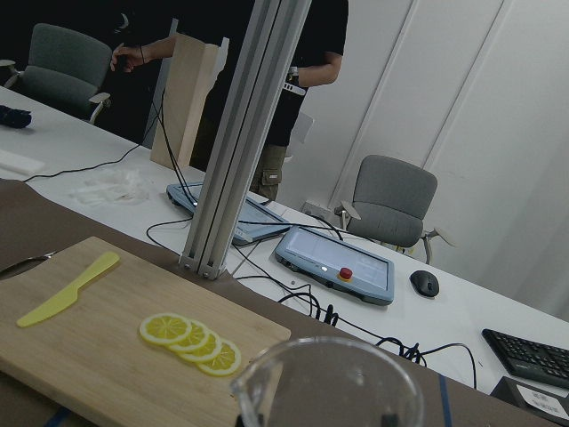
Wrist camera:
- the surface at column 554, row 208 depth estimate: 7.5 ft
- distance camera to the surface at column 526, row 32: 6.7 ft
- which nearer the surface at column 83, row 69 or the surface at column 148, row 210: The surface at column 148, row 210
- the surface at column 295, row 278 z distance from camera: 3.1 ft
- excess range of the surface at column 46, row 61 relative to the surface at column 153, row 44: 2.9 ft
